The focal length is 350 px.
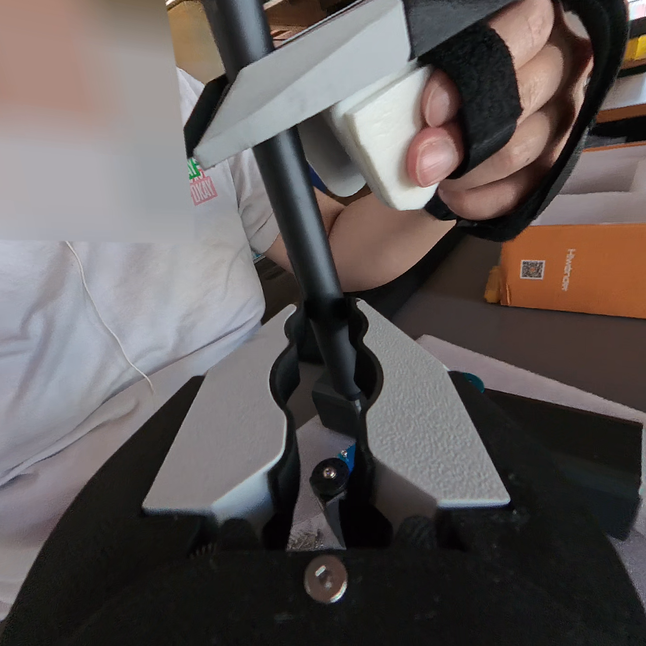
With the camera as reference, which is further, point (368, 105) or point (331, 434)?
point (331, 434)

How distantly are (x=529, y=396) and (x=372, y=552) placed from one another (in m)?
0.251

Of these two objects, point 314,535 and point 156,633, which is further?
point 314,535

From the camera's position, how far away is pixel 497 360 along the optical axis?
299 mm

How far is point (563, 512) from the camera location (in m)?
0.060

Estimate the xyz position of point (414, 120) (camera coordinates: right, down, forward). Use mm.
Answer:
(29, -64, 114)

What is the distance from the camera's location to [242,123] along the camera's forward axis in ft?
0.318

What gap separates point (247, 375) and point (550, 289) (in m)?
0.336

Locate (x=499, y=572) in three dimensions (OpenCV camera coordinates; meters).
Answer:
(0.026, 0.036, 0.049)

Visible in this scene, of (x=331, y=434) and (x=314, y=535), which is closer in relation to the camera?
(x=314, y=535)

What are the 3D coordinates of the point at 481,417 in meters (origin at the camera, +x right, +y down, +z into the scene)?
(0.037, 0.022, 0.080)

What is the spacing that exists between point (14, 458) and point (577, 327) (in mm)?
479

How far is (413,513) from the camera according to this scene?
2.55 inches

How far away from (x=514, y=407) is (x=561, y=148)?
0.426 feet

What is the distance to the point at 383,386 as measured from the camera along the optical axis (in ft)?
0.293

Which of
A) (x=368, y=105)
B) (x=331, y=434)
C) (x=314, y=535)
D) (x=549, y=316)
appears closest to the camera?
(x=368, y=105)

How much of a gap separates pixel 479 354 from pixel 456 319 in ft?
0.228

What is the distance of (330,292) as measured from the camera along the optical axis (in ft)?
0.453

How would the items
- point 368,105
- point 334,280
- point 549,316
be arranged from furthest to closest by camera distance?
point 549,316
point 334,280
point 368,105

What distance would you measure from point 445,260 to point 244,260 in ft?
0.918

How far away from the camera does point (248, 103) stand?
0.096 metres

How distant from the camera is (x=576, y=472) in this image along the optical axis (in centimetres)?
15.7

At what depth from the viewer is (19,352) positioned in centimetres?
26.9
